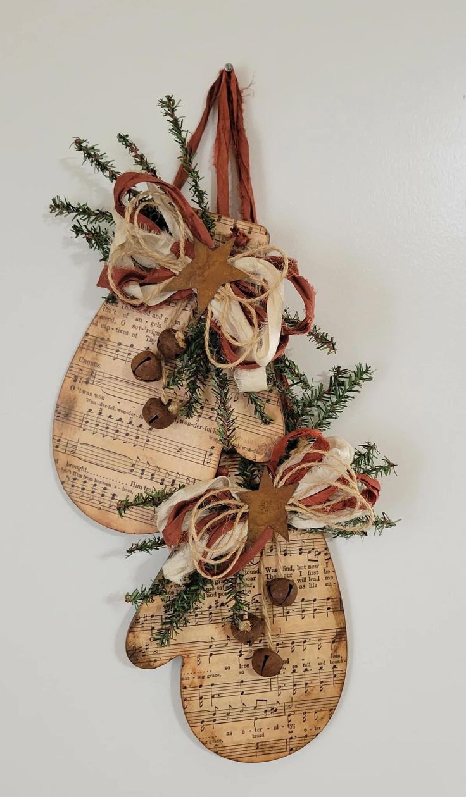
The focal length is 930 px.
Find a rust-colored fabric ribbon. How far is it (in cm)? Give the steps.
Position in the image: (294, 477)
Opposite edges: (167, 543), (376, 479)
Size in pixels = √((376 - 167)² + (543 - 479)²) = 219 px
Real size ≈ 13.5 cm
Distance from the camera = focal length × real size / size in pixels = 930 × 13.5 / 219 = 57.3 cm
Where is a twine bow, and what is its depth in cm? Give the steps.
Position in the image: (226, 513)
Opposite edges: (168, 545), (368, 477)
Size in pixels = √((368 - 168)² + (545 - 477)²) = 211 px
Real size ≈ 13.0 cm
Distance from the camera = focal length × real size / size in pixels = 930 × 13.0 / 211 = 57.3 cm
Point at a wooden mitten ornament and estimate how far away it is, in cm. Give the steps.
Position in the image: (218, 447)
Opposite edges: (160, 103), (270, 758)
Size in pixels = √((270 - 160)² + (758 - 103)²) = 664 px
Real size ≈ 42.2 cm
Distance from the camera = focal length × real size / size in pixels = 930 × 42.2 / 664 = 59.1 cm
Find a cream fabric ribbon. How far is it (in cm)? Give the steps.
Position in the image: (240, 531)
Opposite edges: (163, 566), (352, 460)
Size in pixels = √((352 - 163)² + (566 - 460)²) = 217 px
Real size ≈ 13.4 cm
Distance from the camera = focal length × real size / size in pixels = 930 × 13.4 / 217 = 57.4 cm
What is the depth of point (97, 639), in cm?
61.9
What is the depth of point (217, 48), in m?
0.618
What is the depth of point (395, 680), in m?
0.644
